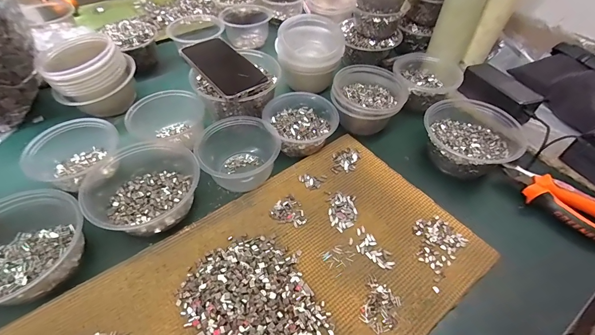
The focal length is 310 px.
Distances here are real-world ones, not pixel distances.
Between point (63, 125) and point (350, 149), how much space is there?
0.41 metres

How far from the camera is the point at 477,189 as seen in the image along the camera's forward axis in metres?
0.47

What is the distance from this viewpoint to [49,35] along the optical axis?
575mm

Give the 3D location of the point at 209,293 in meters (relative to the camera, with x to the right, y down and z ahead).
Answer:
(-0.093, 0.133, 0.323)

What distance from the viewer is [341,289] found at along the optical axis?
0.34m

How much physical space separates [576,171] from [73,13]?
101.9 cm

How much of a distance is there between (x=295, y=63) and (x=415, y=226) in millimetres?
336

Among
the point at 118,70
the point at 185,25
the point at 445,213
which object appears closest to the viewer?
the point at 445,213

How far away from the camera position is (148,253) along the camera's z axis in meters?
0.37

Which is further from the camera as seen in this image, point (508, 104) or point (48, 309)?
point (508, 104)

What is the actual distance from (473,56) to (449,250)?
16.47 inches

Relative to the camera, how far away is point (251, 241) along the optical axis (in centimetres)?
37.7

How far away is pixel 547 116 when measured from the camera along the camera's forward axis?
547mm

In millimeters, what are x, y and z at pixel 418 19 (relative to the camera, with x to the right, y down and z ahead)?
(246, -302, 626)

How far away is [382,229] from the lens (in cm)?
39.3

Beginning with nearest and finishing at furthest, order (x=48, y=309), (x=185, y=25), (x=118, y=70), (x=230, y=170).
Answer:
(x=48, y=309)
(x=230, y=170)
(x=118, y=70)
(x=185, y=25)

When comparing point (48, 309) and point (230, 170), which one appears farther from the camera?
point (230, 170)

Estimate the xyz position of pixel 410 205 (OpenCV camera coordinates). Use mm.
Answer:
(154, 51, 415)

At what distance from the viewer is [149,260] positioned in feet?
1.19

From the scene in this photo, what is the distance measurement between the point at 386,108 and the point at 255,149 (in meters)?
0.21

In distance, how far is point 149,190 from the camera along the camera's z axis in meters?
0.41

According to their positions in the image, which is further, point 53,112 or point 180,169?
point 53,112

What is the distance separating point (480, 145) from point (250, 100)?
0.36m
